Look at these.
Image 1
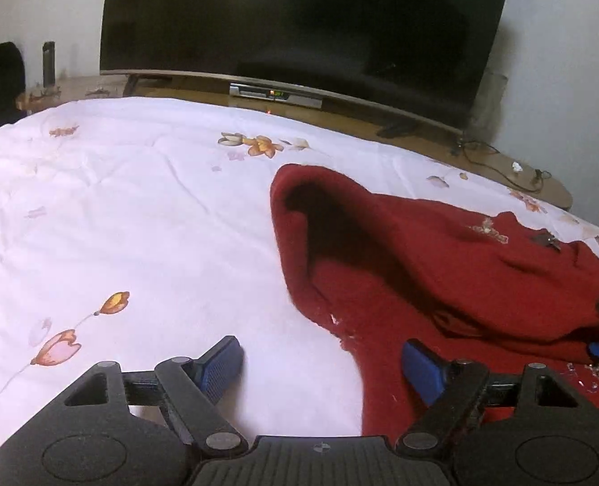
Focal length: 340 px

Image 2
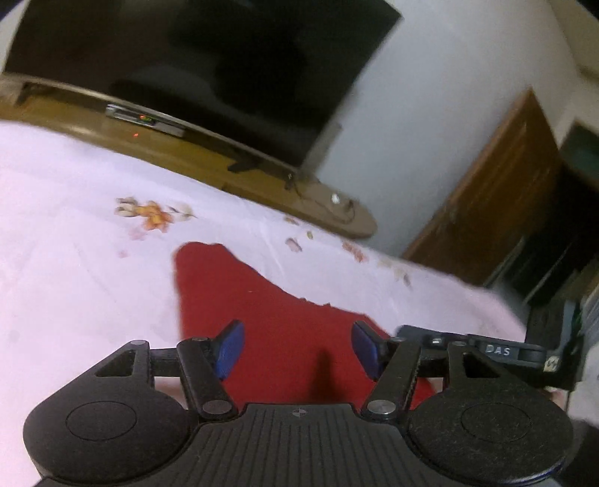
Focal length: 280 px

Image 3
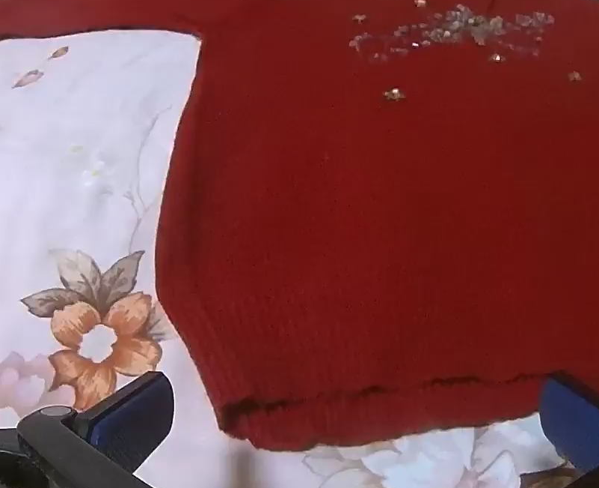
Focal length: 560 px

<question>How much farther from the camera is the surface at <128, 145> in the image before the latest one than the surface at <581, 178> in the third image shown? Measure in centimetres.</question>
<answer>27.8 cm</answer>
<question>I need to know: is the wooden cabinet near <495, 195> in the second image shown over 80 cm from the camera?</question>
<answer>yes</answer>
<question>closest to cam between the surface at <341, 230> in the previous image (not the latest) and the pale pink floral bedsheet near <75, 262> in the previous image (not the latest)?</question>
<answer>the pale pink floral bedsheet near <75, 262> in the previous image (not the latest)</answer>
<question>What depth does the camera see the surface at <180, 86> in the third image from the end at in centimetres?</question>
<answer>approximately 96.2 cm</answer>
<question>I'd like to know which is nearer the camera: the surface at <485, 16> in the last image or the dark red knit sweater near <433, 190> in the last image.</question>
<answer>the dark red knit sweater near <433, 190> in the last image</answer>
